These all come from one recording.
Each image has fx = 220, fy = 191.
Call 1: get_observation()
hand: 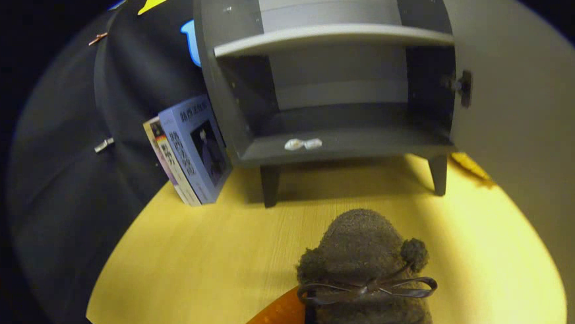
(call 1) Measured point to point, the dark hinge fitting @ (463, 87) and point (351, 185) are 285 millimetres apart.
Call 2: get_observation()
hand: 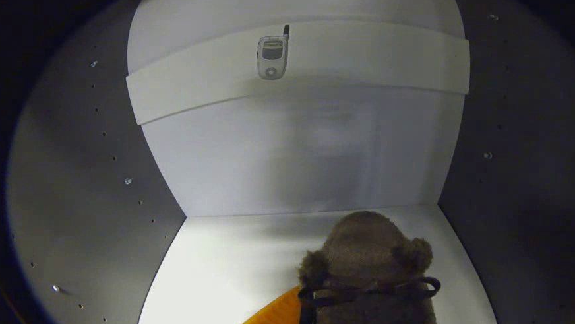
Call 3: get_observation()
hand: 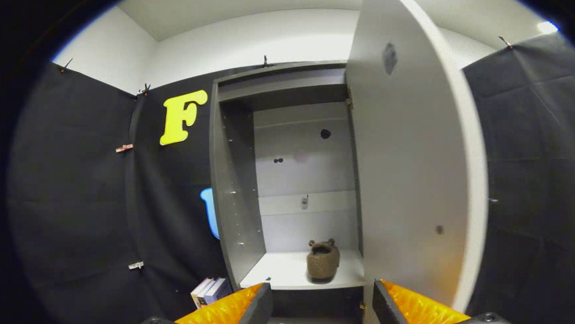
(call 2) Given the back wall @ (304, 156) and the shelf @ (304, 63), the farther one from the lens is the back wall.
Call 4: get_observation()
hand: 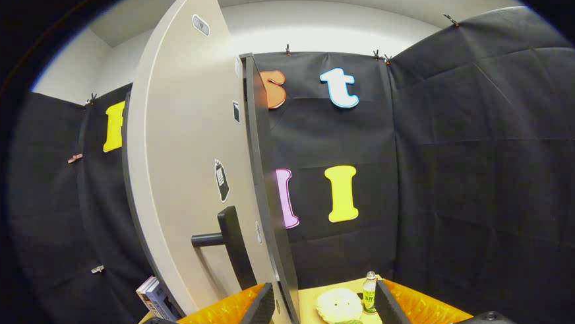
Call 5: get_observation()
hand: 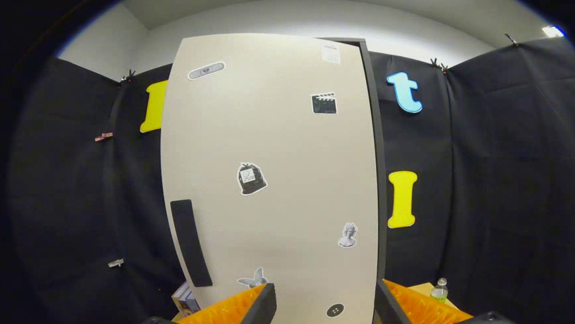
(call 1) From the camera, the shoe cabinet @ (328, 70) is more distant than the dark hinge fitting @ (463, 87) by 313 millimetres.
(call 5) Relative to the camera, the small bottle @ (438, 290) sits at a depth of 406 millimetres.
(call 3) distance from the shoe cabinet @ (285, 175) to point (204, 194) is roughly 349 millimetres
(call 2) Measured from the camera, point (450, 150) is 183 millimetres away.
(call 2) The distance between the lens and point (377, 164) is 208 millimetres.
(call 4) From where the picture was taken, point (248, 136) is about 433 millimetres away.
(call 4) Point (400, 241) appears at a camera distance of 951 millimetres.
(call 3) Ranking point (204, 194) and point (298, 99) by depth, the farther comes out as point (204, 194).
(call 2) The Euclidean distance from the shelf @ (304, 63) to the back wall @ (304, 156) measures 102 millimetres.
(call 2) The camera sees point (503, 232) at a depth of 97 millimetres.
